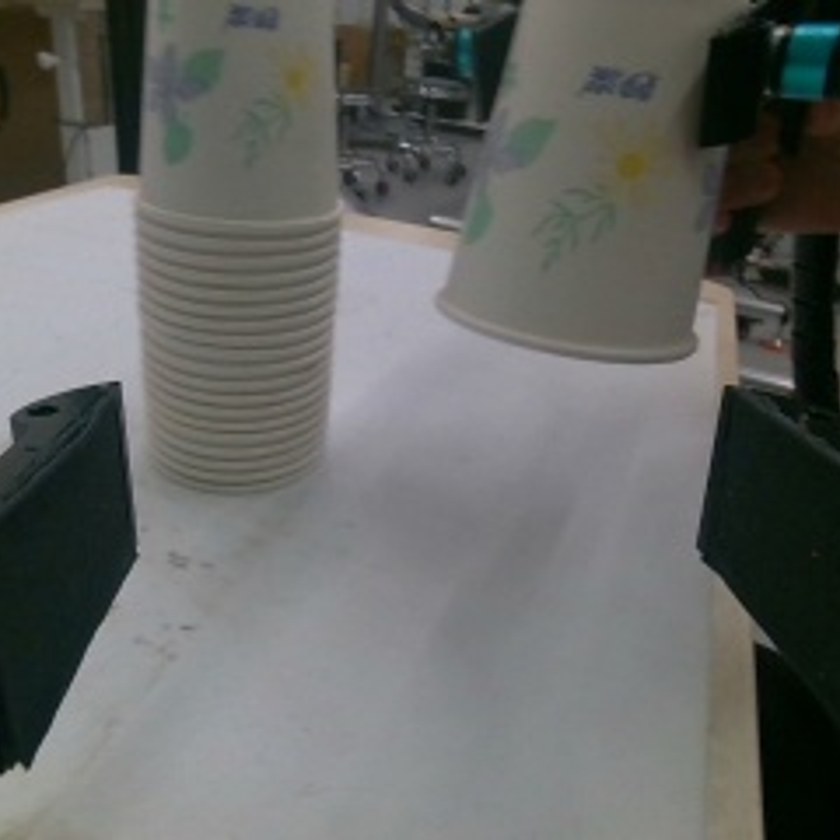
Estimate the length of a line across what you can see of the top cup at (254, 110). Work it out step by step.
True size ≈ 5.7 cm
Endpoints: (148, 110), (334, 110)
Size in the image = 334 - 148 = 186 px
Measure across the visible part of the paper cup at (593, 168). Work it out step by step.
True size ≈ 5.6 cm
Endpoints: (483, 151), (718, 188)
Size in the image = sqrt((718 - 483)^2 + (188 - 151)^2) = 238 px
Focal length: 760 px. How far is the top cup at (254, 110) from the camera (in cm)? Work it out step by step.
Depth = focal length * true size / size in the image = 760 * 5.7 / 186 = 23.3 cm
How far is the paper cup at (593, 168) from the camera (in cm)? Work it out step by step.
Depth = focal length * true size / size in the image = 760 * 5.6 / 238 = 17.9 cm
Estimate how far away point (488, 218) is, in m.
0.191
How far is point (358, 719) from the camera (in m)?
0.200
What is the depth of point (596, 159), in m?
0.172
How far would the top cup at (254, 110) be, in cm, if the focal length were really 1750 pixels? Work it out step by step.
Depth = focal length * true size / size in the image = 1750 * 5.7 / 186 = 53.6 cm
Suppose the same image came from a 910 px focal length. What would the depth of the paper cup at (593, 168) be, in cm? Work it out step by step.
Depth = focal length * true size / size in the image = 910 * 5.6 / 238 = 21.4 cm
